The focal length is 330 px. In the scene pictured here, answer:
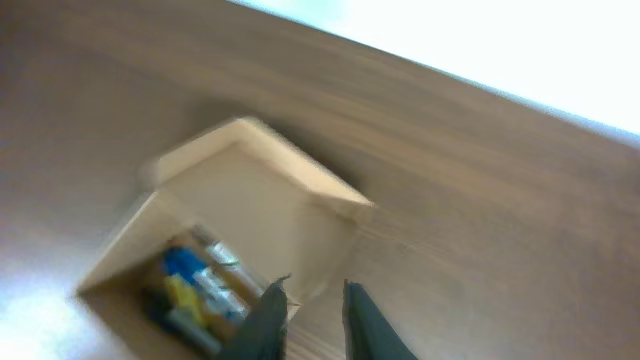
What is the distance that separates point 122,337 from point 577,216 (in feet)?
1.73

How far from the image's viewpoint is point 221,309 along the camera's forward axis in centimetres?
39.3

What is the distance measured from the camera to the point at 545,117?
424mm

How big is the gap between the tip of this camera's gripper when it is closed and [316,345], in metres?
0.33

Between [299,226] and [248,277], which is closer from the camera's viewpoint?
[299,226]

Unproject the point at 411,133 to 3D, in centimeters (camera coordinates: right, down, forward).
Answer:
(12.7, -6.1, 43.5)

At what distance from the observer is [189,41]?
498mm

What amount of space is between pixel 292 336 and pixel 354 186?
0.20 m

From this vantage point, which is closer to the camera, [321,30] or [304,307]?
[304,307]

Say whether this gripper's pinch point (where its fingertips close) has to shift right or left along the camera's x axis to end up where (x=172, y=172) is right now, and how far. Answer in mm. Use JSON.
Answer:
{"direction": "left", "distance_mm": 156}

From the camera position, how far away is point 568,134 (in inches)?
16.41

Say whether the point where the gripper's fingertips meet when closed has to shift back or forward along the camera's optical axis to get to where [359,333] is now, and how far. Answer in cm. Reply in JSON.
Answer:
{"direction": "back", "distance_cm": 2.9}

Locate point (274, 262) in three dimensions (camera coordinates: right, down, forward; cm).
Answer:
(-4.2, 8.3, 32.3)

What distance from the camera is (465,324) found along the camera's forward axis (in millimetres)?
377

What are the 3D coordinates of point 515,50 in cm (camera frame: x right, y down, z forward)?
(22.0, -14.2, 35.6)

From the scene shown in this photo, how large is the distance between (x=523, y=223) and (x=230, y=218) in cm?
35.0

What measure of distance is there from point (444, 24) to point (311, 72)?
184mm

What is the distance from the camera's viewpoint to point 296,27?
0.49 metres

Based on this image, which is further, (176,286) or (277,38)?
(277,38)

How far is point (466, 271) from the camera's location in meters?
0.39

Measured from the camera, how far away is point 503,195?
16.01 inches

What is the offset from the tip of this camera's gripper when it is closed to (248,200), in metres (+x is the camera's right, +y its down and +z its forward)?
(-0.077, -0.010, 0.273)

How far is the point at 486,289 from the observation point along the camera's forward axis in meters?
0.38

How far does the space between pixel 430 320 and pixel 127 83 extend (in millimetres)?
537

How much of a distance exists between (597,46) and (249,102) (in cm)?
39.8
